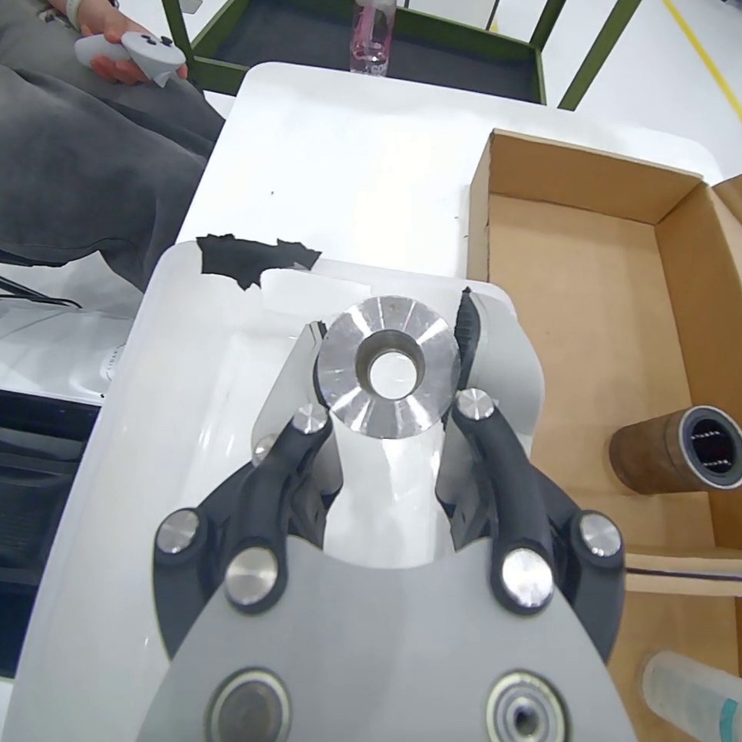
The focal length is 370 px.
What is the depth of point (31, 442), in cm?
54.5
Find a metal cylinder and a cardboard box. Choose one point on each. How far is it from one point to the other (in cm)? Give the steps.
Metal cylinder: at (689, 450), depth ≈ 21.2 cm
Cardboard box: at (658, 292), depth ≈ 34.4 cm
Gap in the image plane ≈ 13.0 cm
Depth gap = 34.4 - 21.2 = 13.2 cm
Straight-line distance = √(gap in the image plane² + depth gap²) = √(13.0² + 13.2²) = 18.5 cm
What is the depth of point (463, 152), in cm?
39.5
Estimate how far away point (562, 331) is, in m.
0.315
